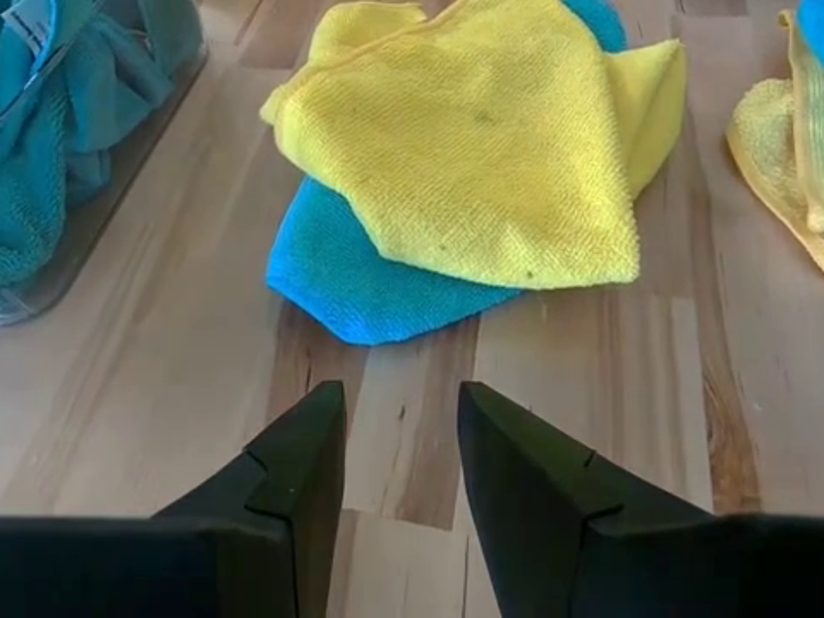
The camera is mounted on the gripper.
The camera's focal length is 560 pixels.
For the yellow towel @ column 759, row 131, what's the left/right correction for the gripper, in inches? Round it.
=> right by 7 inches
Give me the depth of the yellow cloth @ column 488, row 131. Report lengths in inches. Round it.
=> approx. 9 inches
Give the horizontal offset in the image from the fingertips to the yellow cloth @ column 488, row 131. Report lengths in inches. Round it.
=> right by 2 inches
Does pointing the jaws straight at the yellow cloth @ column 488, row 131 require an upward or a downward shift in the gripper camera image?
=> up
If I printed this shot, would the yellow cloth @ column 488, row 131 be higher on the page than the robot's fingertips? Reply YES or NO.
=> YES
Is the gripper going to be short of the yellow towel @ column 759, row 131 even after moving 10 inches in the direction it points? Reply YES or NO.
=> NO
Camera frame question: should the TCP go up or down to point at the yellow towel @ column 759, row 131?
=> up
